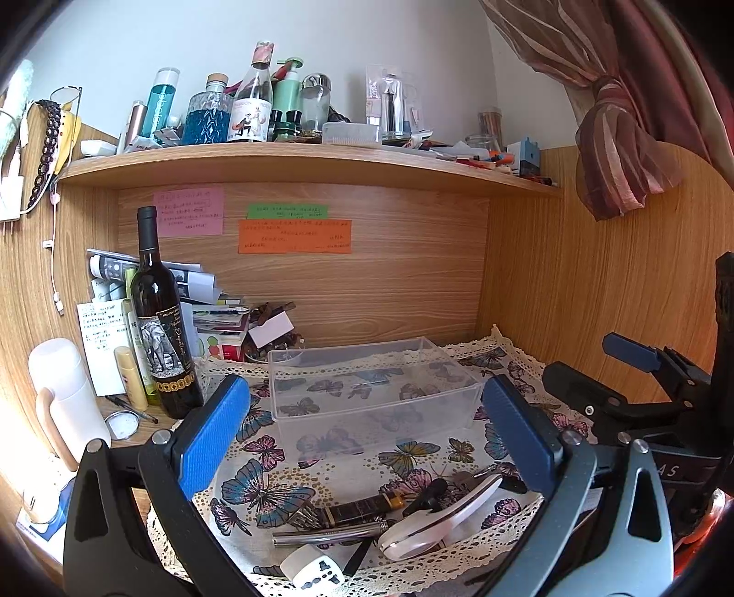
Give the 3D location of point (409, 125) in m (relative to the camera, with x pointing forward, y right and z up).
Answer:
(0.452, 0.080, 0.320)

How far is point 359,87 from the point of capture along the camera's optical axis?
1.479ft

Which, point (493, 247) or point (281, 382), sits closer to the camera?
point (281, 382)

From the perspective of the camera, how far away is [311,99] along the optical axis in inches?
13.28

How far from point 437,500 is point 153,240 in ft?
1.414

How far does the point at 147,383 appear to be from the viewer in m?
0.315

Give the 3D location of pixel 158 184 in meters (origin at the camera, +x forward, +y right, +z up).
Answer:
(0.360, -0.359, 0.194)

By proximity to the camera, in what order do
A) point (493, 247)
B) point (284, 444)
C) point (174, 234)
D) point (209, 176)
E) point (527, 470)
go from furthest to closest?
point (493, 247) > point (174, 234) > point (209, 176) > point (284, 444) > point (527, 470)

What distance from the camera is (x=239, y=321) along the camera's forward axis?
1.226ft

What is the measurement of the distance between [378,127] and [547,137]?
0.408m

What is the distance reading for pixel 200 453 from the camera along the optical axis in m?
0.066

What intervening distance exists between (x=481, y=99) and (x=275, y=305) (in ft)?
2.190

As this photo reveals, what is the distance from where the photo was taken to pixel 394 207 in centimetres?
52.2

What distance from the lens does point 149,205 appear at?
38.0 cm

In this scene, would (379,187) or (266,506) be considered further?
(379,187)

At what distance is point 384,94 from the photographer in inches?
16.28

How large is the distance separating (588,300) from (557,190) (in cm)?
18.9

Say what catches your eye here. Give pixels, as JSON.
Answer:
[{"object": "clear bin", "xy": [371, 391]}]
